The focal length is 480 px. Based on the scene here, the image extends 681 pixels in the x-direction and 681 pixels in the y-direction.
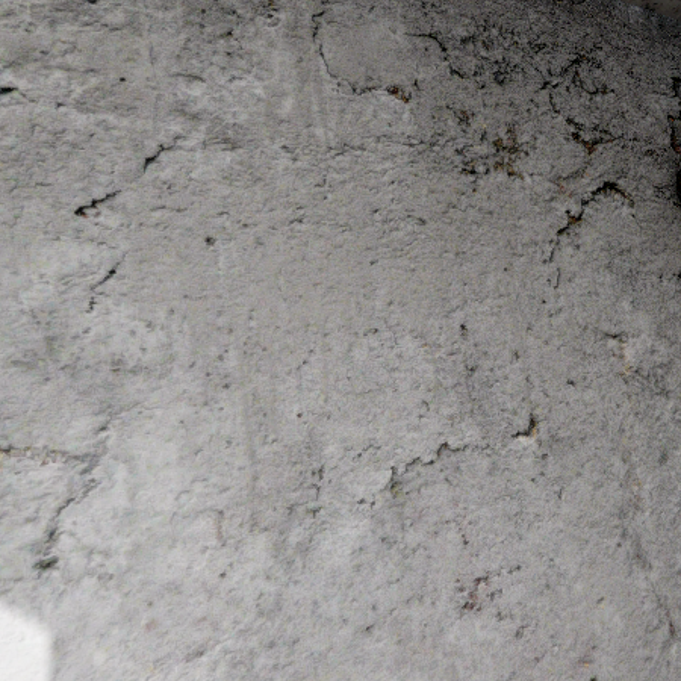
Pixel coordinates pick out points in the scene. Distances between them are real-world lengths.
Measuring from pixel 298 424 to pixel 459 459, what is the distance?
2.92 ft

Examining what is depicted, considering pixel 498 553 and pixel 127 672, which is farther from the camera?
pixel 498 553

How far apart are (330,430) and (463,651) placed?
128 cm

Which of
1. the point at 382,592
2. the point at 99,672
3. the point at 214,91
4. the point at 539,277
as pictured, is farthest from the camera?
the point at 539,277

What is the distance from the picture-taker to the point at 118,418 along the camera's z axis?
212 cm

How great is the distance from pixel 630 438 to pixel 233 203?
273 cm

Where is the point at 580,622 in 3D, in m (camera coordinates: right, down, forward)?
(1.33, 1.56, 2.47)

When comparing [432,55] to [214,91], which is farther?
[432,55]

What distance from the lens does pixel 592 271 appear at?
3175 mm

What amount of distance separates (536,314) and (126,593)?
2.58 metres

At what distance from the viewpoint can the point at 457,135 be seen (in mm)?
3120

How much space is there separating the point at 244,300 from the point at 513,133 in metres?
2.20

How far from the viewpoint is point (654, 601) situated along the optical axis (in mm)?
2641

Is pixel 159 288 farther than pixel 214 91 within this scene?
No

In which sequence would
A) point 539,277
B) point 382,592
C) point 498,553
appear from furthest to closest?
point 539,277 → point 498,553 → point 382,592

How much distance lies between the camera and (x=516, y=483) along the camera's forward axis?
2.59 m

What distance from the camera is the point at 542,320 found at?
294cm

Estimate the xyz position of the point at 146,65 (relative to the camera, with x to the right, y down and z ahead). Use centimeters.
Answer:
(-95, -135, 261)

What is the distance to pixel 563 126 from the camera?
3451 mm

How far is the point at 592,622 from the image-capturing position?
2491 mm

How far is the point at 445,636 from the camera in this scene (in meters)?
2.25

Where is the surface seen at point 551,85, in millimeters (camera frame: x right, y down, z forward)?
(1539, -1832, 3519)

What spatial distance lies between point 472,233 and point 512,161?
26.7 inches
